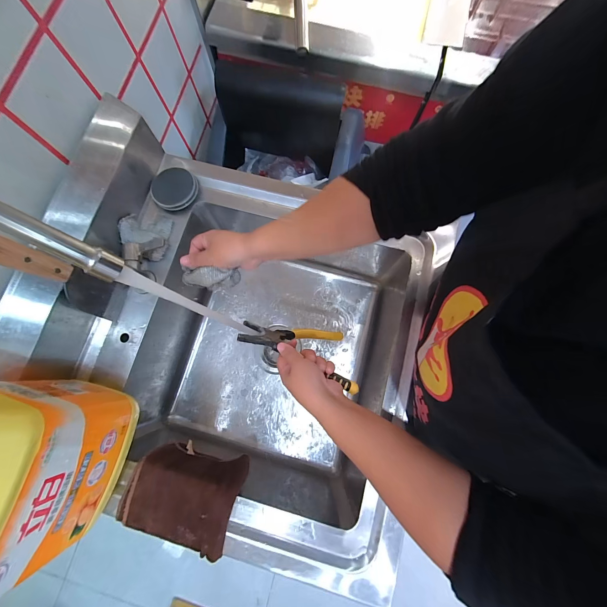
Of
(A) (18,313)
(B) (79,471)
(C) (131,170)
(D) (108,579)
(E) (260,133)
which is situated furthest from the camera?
(D) (108,579)

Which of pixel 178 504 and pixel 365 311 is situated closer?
pixel 178 504

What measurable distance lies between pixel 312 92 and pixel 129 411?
651mm

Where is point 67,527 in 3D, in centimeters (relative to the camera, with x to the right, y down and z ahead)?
(-27.7, 26.4, 31.1)

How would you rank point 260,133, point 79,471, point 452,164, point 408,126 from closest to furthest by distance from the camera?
point 452,164
point 79,471
point 260,133
point 408,126

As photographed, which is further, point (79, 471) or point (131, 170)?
point (131, 170)

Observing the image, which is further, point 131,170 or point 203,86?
point 203,86

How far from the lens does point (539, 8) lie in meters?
0.748

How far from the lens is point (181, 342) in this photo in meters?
0.595

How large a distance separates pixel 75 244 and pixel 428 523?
37.1 cm

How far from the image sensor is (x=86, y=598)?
1.023m

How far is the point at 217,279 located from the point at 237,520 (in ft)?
1.165

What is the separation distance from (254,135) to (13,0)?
0.414 m

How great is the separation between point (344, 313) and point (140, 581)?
1.424m

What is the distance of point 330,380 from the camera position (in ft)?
1.207

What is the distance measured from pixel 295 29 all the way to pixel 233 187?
0.397 m

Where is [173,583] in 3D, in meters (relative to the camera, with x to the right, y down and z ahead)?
(-0.544, 1.171, 1.111)

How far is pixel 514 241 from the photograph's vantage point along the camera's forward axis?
20.0 cm

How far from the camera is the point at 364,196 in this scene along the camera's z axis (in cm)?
30.4

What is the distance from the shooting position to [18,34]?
0.310 m

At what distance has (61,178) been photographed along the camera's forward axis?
1.234 feet

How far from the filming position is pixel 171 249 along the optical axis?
1.577ft

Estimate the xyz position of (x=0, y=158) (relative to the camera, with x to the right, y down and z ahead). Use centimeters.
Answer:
(-35.9, -17.2, 31.6)
